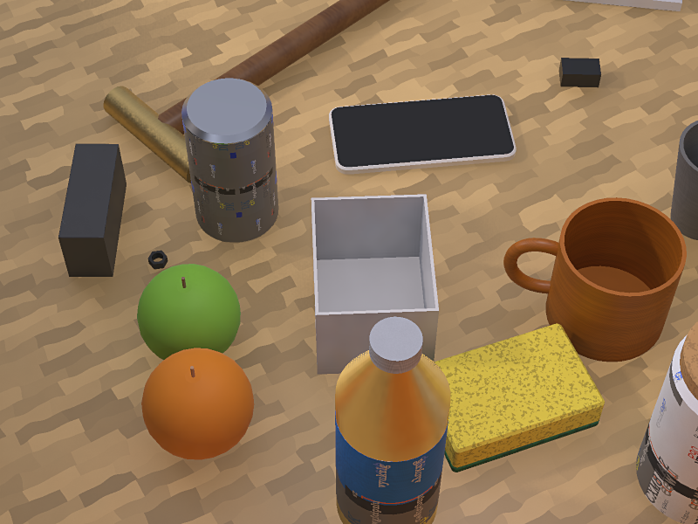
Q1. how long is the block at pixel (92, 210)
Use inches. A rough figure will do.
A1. Around 4 inches, longest side.

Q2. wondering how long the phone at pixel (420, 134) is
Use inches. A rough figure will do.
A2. It measures roughly 6 inches.

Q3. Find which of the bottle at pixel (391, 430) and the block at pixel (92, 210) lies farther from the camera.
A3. It's the block.

